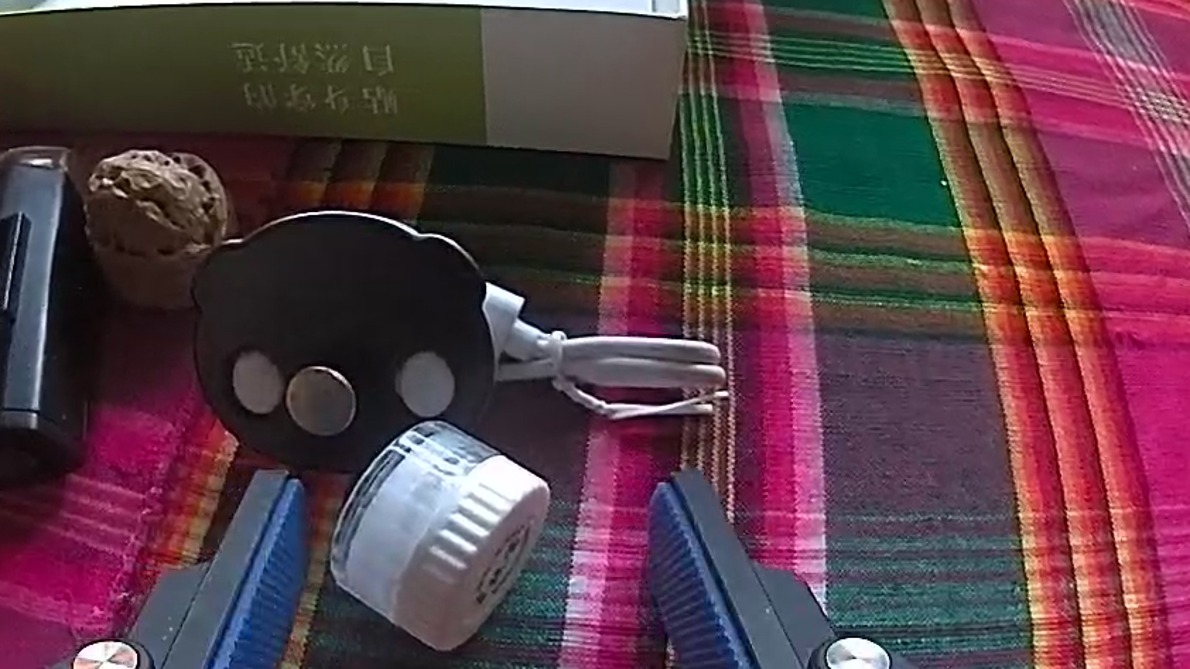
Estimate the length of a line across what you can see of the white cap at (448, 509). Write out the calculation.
Real size ~ 2.6 cm
Endpoints: (383, 615), (488, 446)
Size in pixels = sqrt((488 - 383)**2 + (615 - 446)**2) = 199 px
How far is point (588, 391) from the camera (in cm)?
14.3
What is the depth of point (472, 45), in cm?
15.7
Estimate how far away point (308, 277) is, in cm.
12.6
